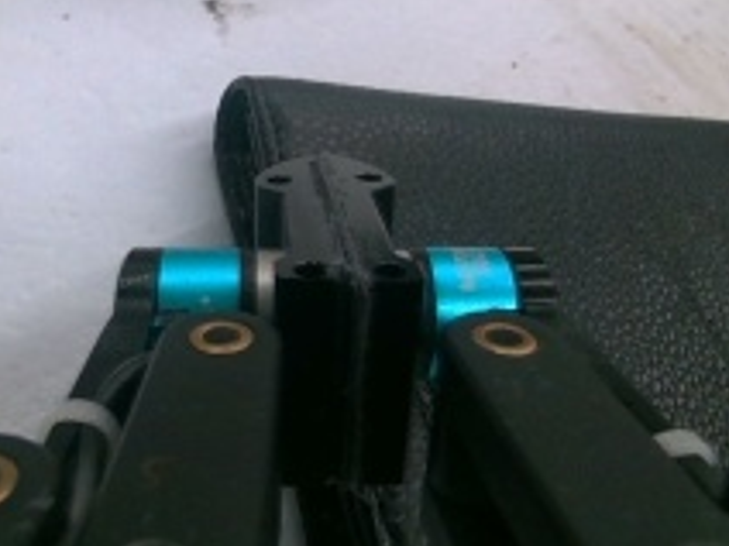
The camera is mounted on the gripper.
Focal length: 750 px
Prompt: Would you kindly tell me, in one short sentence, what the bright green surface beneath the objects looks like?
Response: The surface isn't bright green; it looks whitish, with a few small marks.

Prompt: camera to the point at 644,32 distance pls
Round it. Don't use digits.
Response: twenty-six centimetres

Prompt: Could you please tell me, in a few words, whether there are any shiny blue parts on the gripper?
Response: Yes, there are.

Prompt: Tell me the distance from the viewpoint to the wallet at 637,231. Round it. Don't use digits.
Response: eighteen centimetres

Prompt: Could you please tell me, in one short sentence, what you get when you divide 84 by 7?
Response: Dividing 84 by 7 gives 12.

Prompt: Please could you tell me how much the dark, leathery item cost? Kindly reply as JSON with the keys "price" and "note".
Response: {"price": null, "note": "The price can't be told from the photo."}

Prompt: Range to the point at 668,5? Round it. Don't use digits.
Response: twenty-eight centimetres

